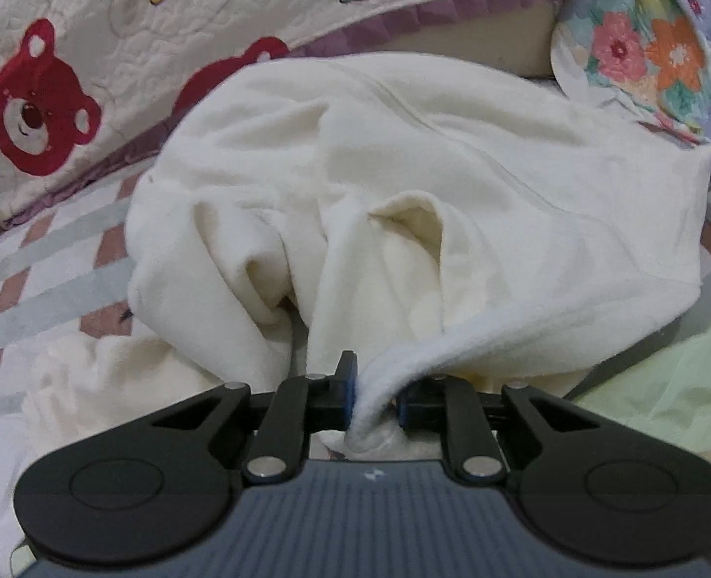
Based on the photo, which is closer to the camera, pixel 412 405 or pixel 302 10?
pixel 412 405

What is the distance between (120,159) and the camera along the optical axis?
477 millimetres

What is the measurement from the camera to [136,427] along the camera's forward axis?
6.7 centimetres

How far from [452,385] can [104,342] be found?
8.97 inches

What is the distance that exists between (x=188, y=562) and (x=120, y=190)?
0.521 metres

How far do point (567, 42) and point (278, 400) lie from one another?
0.766 metres

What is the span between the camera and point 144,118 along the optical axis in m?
0.446

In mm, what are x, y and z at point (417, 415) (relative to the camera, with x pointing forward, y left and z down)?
(100, -17, 36)

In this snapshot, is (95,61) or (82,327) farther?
(95,61)

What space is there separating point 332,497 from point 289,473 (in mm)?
10

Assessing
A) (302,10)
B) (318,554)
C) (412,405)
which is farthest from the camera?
(302,10)

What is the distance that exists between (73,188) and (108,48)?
0.771 feet

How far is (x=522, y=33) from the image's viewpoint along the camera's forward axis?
0.501 metres

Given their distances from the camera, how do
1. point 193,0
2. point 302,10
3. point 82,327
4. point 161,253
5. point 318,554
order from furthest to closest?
1. point 302,10
2. point 193,0
3. point 82,327
4. point 161,253
5. point 318,554

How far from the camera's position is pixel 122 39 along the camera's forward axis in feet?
1.156

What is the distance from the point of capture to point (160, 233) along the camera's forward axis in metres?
0.182

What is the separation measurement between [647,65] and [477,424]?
34.68 inches

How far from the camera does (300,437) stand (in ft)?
0.241

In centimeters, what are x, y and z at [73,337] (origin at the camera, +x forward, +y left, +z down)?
(22.3, 22.0, 4.0)

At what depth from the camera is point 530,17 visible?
1.559 ft

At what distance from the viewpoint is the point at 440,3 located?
43.2 centimetres

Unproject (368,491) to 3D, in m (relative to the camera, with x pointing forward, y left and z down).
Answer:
(0.057, -0.002, 0.035)

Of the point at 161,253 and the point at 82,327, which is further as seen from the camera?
the point at 82,327
